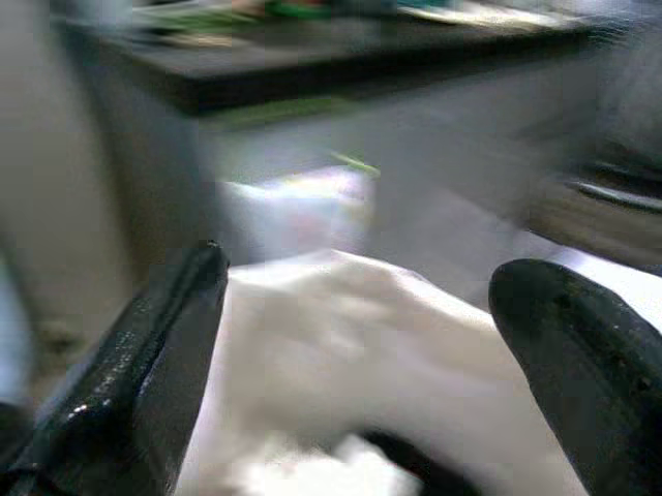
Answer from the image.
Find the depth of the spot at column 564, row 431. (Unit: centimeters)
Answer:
7.7 centimeters
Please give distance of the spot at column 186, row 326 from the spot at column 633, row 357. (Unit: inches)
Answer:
2.7 inches
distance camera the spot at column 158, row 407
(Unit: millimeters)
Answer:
63 millimeters
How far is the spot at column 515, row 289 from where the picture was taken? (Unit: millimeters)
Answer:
88 millimeters
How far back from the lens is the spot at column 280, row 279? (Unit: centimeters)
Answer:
30.6 centimeters
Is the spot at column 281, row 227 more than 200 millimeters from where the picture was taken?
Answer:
Yes
